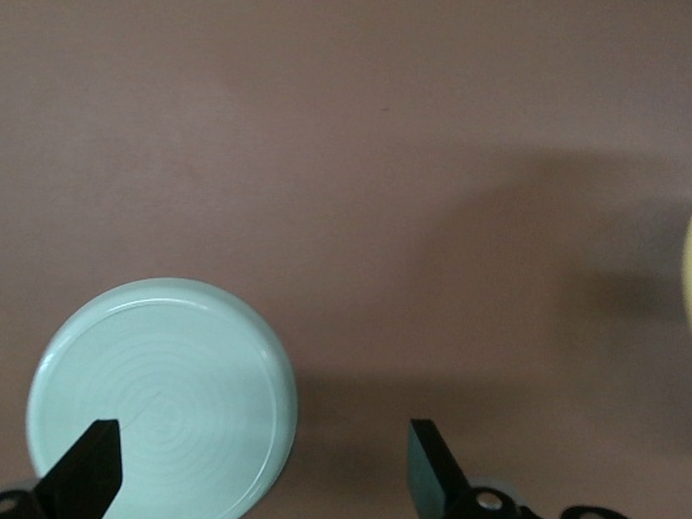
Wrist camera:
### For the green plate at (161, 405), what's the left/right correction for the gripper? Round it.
left 0.08 m

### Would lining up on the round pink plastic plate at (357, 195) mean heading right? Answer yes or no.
There isn't a round pink plastic plate in this view.

